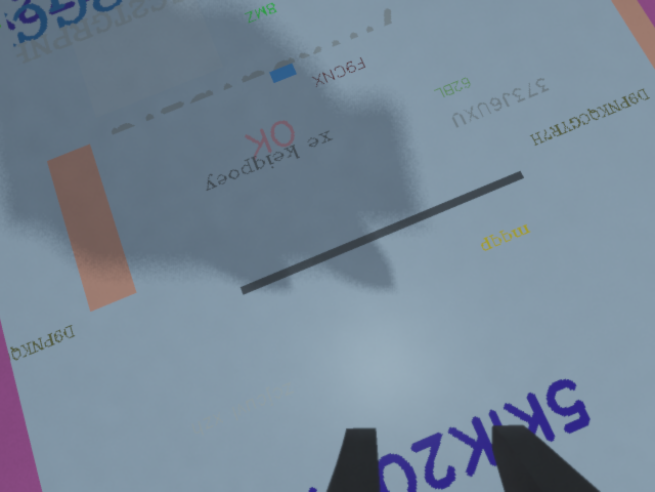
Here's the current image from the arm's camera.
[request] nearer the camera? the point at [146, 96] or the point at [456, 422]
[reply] The point at [456, 422]
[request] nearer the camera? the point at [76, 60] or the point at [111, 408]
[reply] The point at [111, 408]
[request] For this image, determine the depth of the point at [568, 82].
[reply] Approximately 16.5 centimeters
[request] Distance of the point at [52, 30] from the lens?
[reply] Approximately 18.7 centimeters
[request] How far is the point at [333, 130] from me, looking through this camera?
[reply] Approximately 16.9 centimeters
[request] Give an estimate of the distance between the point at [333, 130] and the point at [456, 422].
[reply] Approximately 8.9 centimeters
